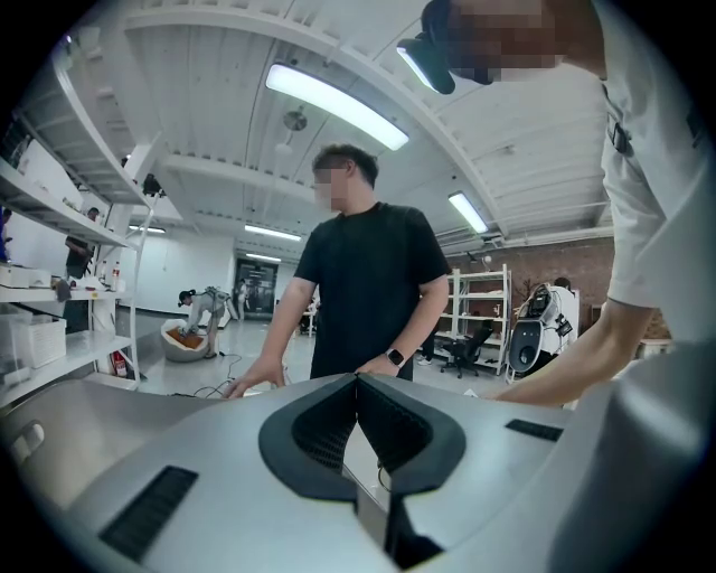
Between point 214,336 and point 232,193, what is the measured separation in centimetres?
249.4

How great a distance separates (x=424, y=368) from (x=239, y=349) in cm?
350.6

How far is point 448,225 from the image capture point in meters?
3.206

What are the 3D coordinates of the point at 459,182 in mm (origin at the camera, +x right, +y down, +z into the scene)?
(1428, -1465, 1950)

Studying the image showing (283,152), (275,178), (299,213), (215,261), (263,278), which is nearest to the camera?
(283,152)

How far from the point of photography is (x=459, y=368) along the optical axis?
261.0 centimetres

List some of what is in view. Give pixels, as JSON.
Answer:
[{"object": "black shirt", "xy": [364, 285]}]

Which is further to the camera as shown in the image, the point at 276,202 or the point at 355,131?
the point at 276,202

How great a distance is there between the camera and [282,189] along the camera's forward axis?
7.046ft

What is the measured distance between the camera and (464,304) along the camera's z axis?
3218 mm

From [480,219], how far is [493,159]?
2.950ft

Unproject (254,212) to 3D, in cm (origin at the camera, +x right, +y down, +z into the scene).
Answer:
(-215.6, -158.9, 309.1)

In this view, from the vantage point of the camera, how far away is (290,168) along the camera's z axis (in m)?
1.973

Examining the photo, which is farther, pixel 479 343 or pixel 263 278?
pixel 263 278

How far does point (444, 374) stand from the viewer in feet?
8.551

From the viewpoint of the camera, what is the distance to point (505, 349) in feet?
8.358

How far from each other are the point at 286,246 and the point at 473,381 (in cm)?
521.3

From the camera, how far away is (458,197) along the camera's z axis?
1769mm
